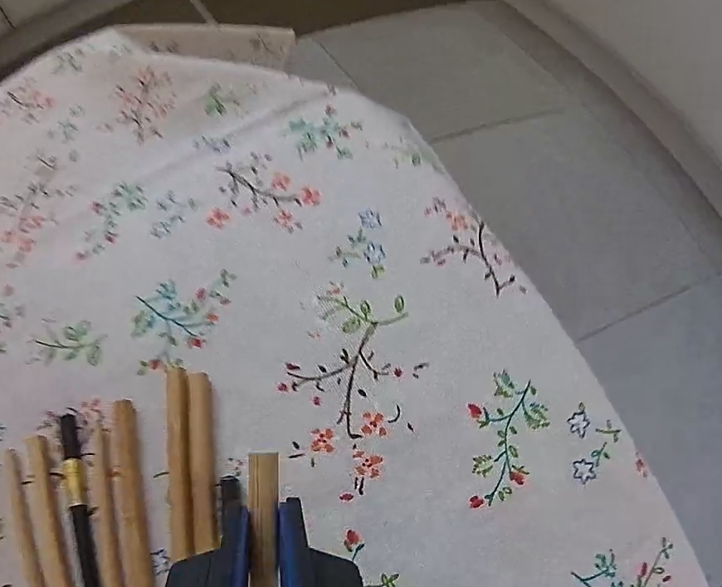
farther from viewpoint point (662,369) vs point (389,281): Point (662,369).
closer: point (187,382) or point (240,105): Point (187,382).
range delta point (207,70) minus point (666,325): -0.206 m.
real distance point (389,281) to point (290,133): 0.107 m.
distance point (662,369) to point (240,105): 0.470 m.
